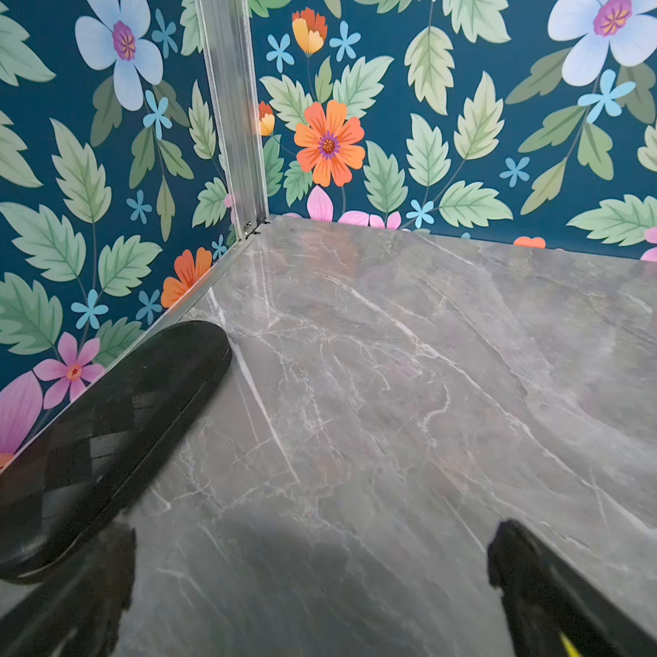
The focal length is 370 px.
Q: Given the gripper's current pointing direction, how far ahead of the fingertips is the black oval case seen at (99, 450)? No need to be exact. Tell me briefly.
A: The black oval case seen at (99, 450): 3 in.
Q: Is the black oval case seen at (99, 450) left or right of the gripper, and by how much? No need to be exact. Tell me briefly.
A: It comes to 4 in to the left.
